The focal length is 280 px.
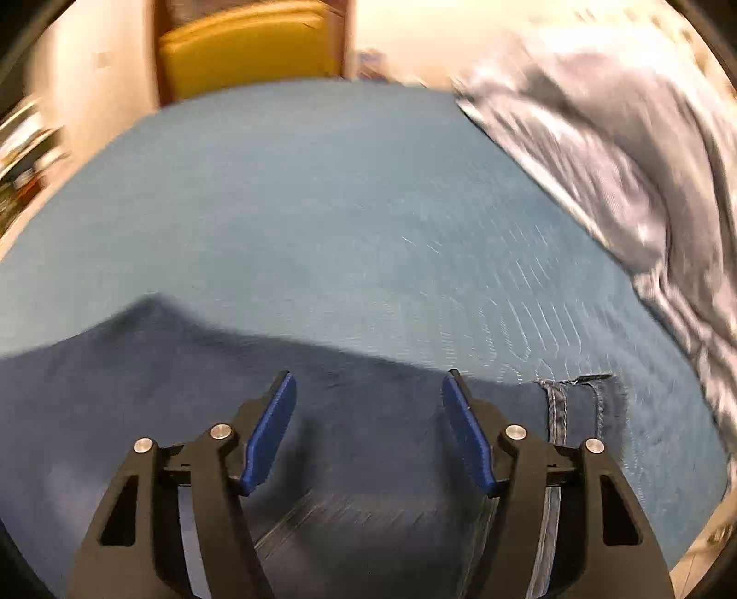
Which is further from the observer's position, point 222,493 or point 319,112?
point 319,112

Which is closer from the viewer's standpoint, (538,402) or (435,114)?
(538,402)

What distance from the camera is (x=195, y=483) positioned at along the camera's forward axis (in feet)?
0.160

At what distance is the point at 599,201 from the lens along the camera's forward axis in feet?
1.078

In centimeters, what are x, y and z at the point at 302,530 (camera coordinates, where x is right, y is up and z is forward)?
(-3.6, -11.4, 10.8)

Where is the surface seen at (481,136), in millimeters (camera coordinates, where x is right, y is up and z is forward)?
(259, 405, 569)

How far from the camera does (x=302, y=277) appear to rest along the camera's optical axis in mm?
236

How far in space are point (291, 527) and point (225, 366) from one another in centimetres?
10.6

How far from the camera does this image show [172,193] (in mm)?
321

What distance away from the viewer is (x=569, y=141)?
1.171 ft

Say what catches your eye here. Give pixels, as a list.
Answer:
- grey blanket (621, 161)

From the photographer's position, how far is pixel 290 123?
51.1 centimetres

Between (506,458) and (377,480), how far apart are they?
0.301 ft

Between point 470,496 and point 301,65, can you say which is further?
point 301,65

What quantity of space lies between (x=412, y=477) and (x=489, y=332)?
0.132m

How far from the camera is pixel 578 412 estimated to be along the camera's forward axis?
0.437 feet

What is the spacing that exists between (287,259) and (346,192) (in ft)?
0.430

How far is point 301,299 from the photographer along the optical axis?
0.726ft
